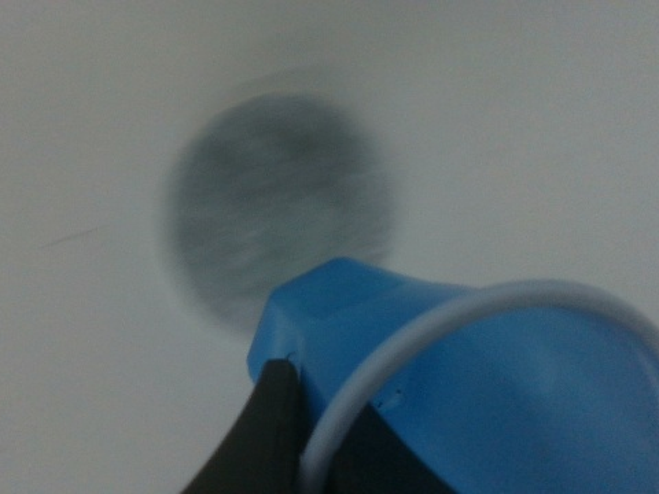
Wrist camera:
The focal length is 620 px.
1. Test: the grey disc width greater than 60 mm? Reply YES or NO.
YES
